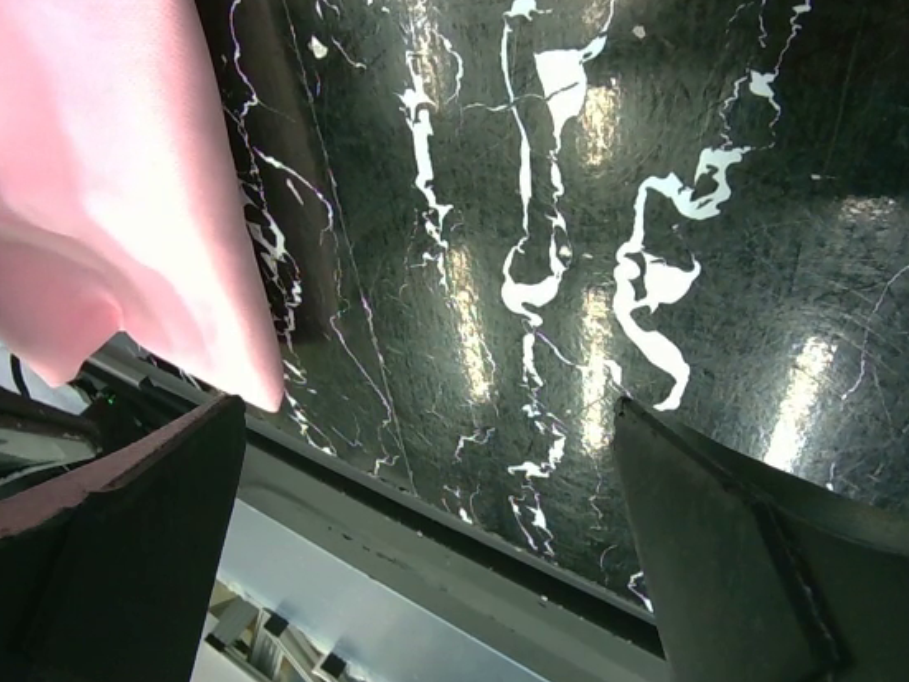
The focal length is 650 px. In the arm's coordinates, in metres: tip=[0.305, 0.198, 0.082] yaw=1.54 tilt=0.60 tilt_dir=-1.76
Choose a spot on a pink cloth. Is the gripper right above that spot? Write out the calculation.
Pink cloth: pixel (71, 203)
Where the gripper would land: (564, 245)
Offset right in the image: about -0.199 m
Offset up in the image: about -0.032 m (measured parallel to the ground, though from here the point appears above the landing spot)
Image right, in the arm's axes = (cos(yaw), sin(yaw)) = (cos(1.54), sin(1.54)) = (0.031, 1.000)
Image up, in the arm's axes = (-sin(yaw), cos(yaw)) = (-1.000, 0.031)
Move = offset right * image right + offset up * image up = -0.199 * (0.031, 1.000) + (-0.032) * (-1.000, 0.031) = (0.026, -0.200) m
Goal = tip + move = (0.305, 0.198) + (0.026, -0.200) = (0.331, -0.002) m
Distance to move = sqrt(0.026^2 + (-0.200)^2) = 0.202 m
Lined up (within 0.02 m)? 0.202 >= 0.02, so no
